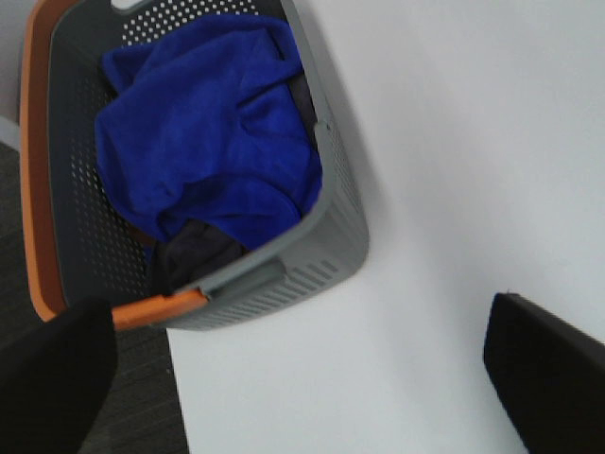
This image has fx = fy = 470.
Operator: Determine the physical width of the towel. In centimetres, please. Digits only.
Robot: 22.2
Operator: Hey, which is nearer the camera, the grey perforated basket or the towel?
Robot: grey perforated basket
